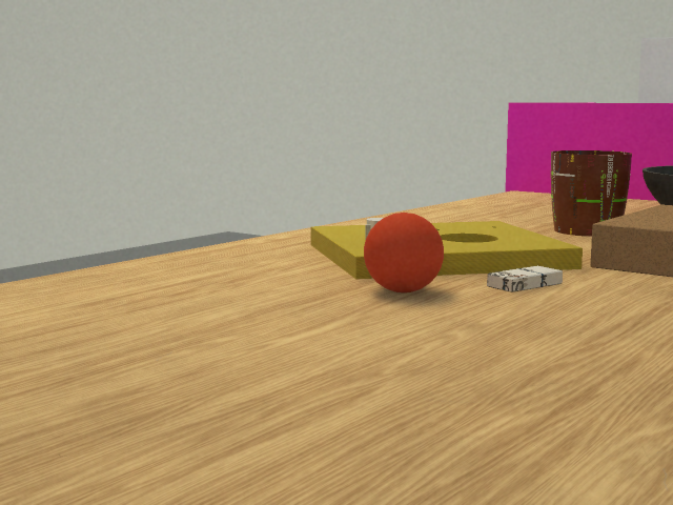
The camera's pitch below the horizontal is 10°.
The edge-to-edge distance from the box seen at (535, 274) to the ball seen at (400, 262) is 4cm.
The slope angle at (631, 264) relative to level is 90°.
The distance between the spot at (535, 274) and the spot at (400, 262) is 11cm.
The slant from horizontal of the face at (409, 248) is 75°.
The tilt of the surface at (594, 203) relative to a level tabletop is 84°.
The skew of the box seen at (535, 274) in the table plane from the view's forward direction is 55°.
